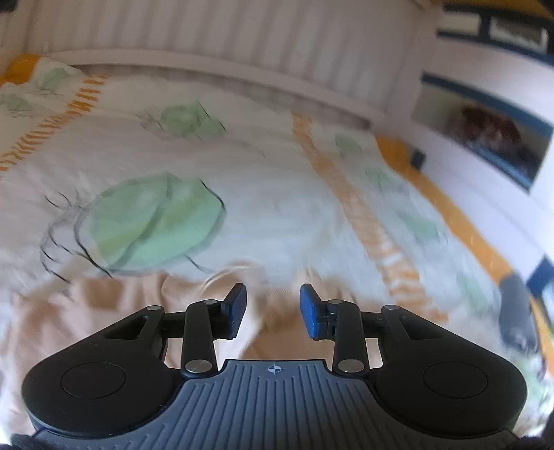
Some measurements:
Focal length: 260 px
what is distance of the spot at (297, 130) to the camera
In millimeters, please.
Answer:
947 mm
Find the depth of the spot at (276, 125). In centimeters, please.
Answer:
91.0 cm
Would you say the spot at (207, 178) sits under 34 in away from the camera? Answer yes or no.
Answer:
Yes
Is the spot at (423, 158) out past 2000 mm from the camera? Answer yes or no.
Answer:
No
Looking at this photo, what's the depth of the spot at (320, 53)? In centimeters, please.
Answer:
93.5 cm
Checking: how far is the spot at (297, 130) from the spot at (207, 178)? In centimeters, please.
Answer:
59.2 cm
